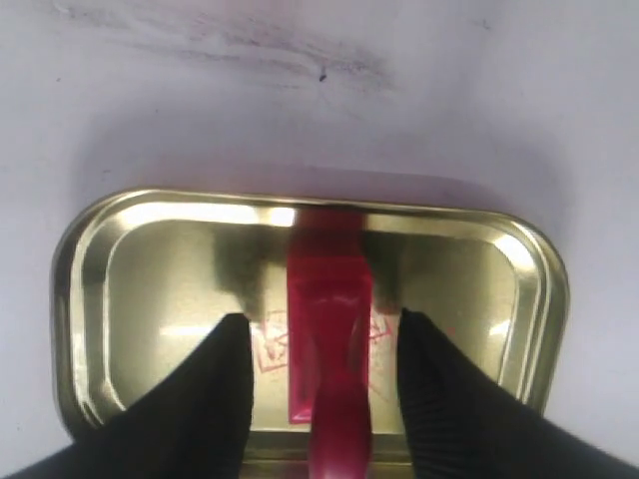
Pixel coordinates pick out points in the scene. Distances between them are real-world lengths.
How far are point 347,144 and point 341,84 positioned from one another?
15 mm

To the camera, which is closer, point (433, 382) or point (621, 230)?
point (433, 382)

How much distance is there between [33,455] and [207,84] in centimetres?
12.3

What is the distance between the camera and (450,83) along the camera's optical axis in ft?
0.413

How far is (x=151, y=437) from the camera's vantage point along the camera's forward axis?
6.9cm

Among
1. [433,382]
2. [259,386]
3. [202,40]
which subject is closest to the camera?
[433,382]

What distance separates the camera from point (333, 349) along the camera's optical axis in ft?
0.361

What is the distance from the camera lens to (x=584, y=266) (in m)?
0.140

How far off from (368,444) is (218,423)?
1.27 inches

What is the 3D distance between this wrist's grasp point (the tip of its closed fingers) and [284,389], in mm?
34

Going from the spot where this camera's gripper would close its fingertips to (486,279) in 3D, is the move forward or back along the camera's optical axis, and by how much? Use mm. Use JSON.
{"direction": "forward", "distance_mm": 19}

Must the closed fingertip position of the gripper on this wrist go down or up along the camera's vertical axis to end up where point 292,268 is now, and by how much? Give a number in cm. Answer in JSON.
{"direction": "up", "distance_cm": 1.9}

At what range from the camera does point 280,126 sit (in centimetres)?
12.7

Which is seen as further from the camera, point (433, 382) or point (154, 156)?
point (154, 156)

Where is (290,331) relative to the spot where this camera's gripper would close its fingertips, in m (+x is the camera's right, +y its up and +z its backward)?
(-0.009, 0.004, -0.001)

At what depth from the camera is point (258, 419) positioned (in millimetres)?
148

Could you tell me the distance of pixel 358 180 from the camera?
13.1cm

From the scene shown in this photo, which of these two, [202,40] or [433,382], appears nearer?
[433,382]

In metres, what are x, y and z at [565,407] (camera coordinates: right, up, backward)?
(0.075, -0.058, -0.151)

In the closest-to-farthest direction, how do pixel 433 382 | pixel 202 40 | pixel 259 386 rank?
pixel 433 382, pixel 202 40, pixel 259 386

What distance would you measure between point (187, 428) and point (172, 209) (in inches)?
2.66

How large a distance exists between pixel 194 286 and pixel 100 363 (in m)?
0.035

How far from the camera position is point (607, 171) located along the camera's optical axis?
13.3cm

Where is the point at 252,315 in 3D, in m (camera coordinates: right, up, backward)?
(-0.019, -0.028, -0.139)

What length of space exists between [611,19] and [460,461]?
4.40 inches

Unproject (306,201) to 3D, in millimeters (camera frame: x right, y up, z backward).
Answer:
(-3, 4, -128)

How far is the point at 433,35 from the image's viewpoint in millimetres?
123
